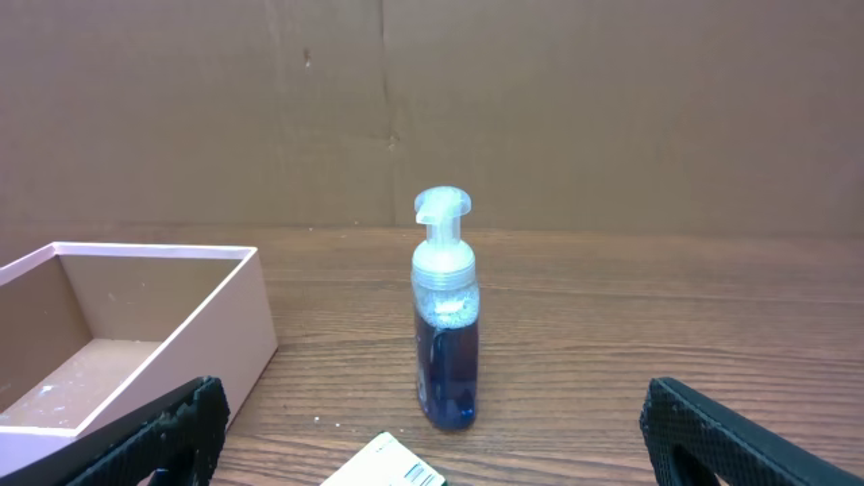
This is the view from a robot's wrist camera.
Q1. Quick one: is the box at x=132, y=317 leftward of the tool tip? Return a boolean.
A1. true

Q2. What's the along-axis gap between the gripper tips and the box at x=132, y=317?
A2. Roughly 10.5 inches ahead of the tips.

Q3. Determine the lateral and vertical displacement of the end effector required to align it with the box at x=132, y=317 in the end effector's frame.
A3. The gripper should go 10.9 inches left and 6.4 inches down.

